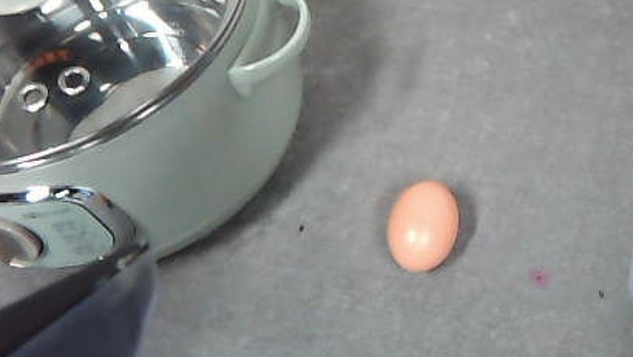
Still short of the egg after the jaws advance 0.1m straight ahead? Yes
